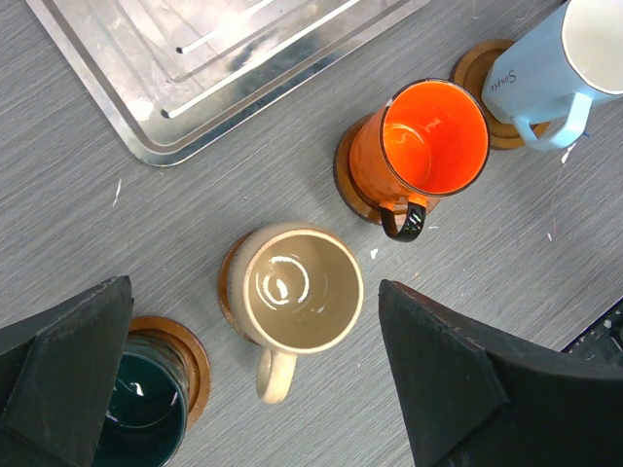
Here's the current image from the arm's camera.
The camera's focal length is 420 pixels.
sideways offset the light blue cup at pixel (586, 58) vs gripper 238 millimeters right, roughly.
Looking at the image, how far left or right of the fingertips is the silver tray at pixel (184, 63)? Maybe 68 millimeters left.
Tell the distance of the fingers tips to the dark green cup at pixel (144, 422). It's 262 millimeters.
How much do the fingers need to go left or right to get in line with the orange cup at pixel (420, 150)? Roughly 153 millimeters right for the orange cup at pixel (420, 150).
Advance the TCP 300 millimeters along its approach direction: would it remain short of the light blue cup at pixel (586, 58)? nope
How much does the wrist need to advance for the fingertips to be even with the silver tray? 288 millimeters forward.
